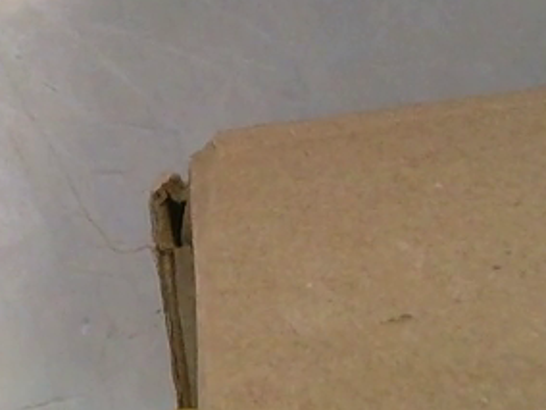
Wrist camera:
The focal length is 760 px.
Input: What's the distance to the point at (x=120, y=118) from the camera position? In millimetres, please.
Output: The depth is 257 millimetres.
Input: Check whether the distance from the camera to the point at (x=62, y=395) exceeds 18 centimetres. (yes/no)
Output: yes
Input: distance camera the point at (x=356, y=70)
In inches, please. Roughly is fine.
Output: It's roughly 10 inches from the lens.
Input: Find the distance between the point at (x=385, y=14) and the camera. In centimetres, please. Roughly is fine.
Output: That's 26 centimetres.
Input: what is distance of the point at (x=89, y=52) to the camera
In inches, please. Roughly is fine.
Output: I'd estimate 10 inches.
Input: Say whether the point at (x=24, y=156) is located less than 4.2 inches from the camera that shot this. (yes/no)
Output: no
